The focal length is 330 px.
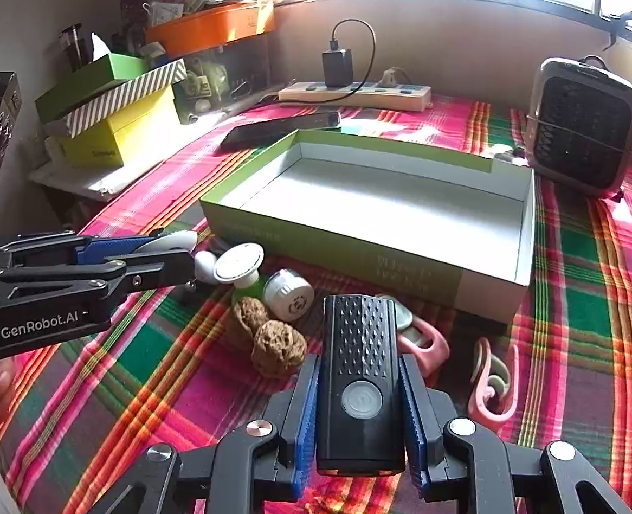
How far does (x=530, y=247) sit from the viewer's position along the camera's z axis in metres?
0.169

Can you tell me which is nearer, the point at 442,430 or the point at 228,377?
the point at 442,430

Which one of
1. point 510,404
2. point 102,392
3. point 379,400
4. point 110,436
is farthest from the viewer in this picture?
point 102,392

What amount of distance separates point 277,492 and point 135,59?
62.5cm

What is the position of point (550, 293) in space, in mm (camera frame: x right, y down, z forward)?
(158, 22, 184)

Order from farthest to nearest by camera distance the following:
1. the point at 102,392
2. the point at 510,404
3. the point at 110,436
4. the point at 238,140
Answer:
1. the point at 238,140
2. the point at 102,392
3. the point at 110,436
4. the point at 510,404

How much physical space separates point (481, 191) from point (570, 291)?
12.6cm

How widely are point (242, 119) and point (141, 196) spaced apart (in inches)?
9.41

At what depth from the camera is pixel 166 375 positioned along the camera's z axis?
0.609ft

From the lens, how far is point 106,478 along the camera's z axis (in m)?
0.134

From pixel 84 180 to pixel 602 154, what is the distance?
2.443ft

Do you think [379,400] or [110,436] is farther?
[110,436]

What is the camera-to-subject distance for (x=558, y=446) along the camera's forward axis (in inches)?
2.18

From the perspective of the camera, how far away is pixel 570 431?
0.117 metres

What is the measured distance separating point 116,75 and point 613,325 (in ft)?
1.971

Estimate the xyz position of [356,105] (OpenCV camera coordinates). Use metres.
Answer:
(0.059, -0.244, 0.498)

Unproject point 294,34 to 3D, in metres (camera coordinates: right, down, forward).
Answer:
(-0.063, -0.499, 0.630)

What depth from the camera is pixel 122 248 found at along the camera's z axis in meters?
0.175

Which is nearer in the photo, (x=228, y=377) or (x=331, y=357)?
(x=331, y=357)

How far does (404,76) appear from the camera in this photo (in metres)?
0.518

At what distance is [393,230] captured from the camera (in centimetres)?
24.9

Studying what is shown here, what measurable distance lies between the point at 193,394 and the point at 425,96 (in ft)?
1.605

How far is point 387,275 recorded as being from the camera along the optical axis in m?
0.200
